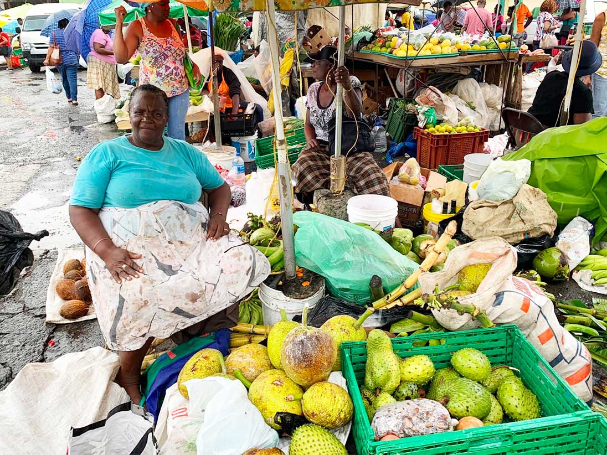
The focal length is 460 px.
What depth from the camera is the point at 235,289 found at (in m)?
2.62

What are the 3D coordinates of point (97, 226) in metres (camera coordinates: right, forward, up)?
(-1.12, 2.46, 0.01)

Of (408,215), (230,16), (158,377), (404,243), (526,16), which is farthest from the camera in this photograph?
(526,16)

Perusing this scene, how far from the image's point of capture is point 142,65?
202 inches

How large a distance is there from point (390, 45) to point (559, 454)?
23.9 ft

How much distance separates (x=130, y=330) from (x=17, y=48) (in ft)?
83.5

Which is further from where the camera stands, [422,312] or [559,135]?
[559,135]

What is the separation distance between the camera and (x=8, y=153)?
7747mm

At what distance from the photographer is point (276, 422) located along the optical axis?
192 centimetres

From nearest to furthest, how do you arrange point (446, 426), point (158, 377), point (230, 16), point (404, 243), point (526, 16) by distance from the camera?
1. point (446, 426)
2. point (158, 377)
3. point (404, 243)
4. point (230, 16)
5. point (526, 16)

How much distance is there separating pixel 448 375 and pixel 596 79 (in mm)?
5424

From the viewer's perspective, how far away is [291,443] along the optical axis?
1.85m

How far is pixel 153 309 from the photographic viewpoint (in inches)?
94.8

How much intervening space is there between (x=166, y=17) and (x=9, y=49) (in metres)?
23.0

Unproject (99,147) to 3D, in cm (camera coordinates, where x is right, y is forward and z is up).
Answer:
(-114, 255, 45)

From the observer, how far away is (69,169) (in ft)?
22.3

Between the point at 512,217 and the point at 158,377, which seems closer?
the point at 158,377

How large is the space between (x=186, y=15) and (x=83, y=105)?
7884 mm

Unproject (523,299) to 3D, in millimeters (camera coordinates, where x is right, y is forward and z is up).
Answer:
(1089, 2280, -358)

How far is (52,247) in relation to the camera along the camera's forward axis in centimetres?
448

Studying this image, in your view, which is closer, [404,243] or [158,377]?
[158,377]

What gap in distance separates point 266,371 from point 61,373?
122 centimetres

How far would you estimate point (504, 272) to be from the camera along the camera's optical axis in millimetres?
2328
